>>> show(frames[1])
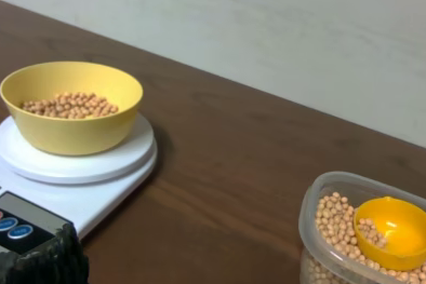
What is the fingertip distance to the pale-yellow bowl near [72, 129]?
roughly 24.5 cm
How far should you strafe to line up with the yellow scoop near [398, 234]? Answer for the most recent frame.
right by 12.8 cm
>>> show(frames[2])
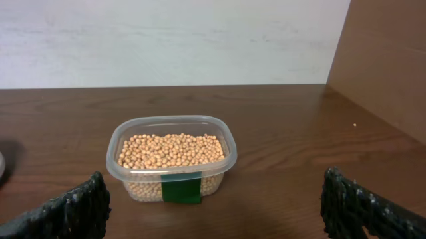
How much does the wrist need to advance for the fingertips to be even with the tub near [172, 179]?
roughly 11.5 cm
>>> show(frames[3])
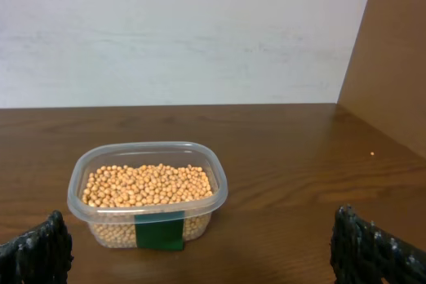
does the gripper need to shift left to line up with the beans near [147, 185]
yes
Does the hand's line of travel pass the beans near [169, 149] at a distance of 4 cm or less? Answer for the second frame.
no
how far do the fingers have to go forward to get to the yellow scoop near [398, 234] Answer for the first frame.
roughly 17.6 cm
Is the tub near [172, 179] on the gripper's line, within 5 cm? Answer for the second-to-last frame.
no
